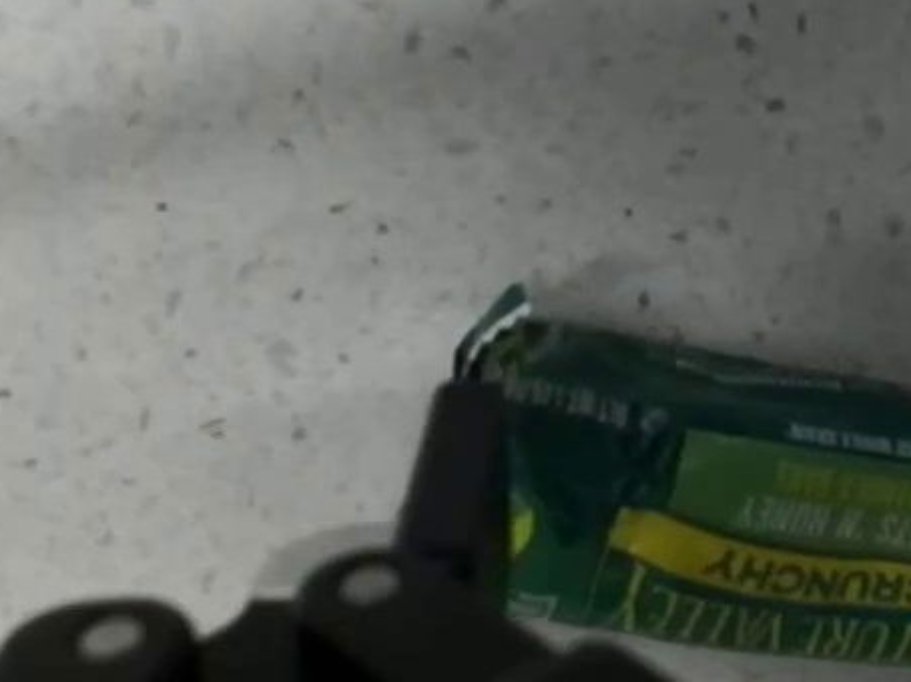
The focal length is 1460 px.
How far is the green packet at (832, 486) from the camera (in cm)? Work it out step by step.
True size ~ 4.1 cm
Edge pixels: (794, 654), (857, 378)
Apparent size = sqrt((857 - 794)**2 + (654 - 378)**2) = 283 px
Distance from the camera = focal length * true size / apparent size = 1460 * 4.1 / 283 = 21.2 cm
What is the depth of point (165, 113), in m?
0.195
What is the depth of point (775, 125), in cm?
21.0
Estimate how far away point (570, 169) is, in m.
0.207
